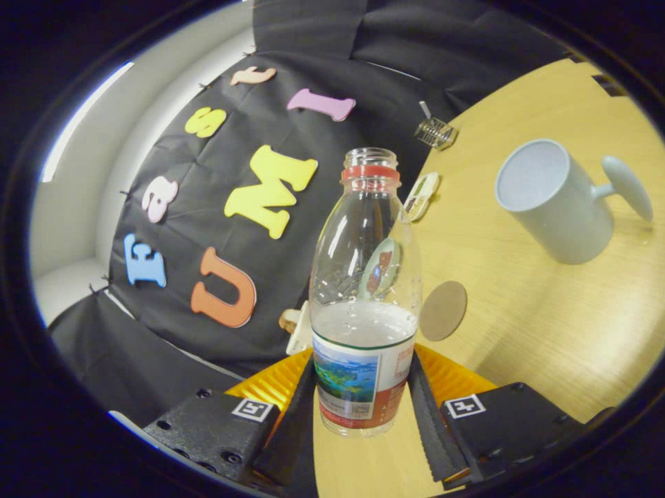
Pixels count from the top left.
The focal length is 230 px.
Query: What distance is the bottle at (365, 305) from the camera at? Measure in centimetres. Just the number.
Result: 9.7
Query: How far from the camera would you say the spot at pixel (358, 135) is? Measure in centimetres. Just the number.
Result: 76.3
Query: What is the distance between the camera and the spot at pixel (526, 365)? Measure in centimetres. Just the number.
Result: 14.3
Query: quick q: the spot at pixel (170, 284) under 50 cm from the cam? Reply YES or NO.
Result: NO.
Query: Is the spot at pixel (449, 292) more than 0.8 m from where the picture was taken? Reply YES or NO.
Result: NO.
